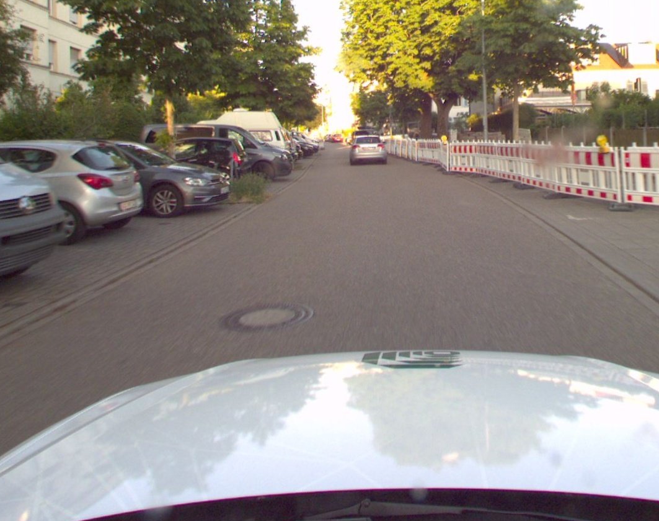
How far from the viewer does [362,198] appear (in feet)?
42.2

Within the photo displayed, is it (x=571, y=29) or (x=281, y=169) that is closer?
(x=571, y=29)

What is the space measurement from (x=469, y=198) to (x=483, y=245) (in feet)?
16.6

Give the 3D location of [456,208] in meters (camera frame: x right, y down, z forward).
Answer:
(2.36, -0.91, 10.82)

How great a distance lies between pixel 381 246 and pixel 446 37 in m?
26.1

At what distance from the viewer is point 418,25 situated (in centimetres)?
3220

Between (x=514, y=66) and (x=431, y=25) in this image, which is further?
(x=431, y=25)

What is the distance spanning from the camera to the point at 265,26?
83.7ft

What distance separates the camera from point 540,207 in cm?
1074

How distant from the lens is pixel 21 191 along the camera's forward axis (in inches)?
246

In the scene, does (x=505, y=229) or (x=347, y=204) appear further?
(x=347, y=204)

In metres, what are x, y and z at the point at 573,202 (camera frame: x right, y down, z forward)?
(4.67, -1.03, 11.01)

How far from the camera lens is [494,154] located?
55.1 feet

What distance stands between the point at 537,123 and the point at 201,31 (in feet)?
72.9

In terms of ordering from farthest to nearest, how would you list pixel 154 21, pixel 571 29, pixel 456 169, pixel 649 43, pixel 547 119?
pixel 649 43 > pixel 547 119 > pixel 456 169 > pixel 571 29 > pixel 154 21

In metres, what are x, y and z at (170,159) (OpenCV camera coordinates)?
(-3.12, -2.04, 12.43)

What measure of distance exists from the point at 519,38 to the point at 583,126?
32.1 ft

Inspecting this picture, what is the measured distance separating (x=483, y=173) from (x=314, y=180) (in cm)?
532

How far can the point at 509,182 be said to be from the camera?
15.3 meters

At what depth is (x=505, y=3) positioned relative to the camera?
1840 cm

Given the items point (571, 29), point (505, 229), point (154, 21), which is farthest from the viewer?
point (571, 29)

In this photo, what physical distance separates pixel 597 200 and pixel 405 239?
200 inches

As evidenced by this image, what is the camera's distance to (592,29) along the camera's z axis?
1841 centimetres
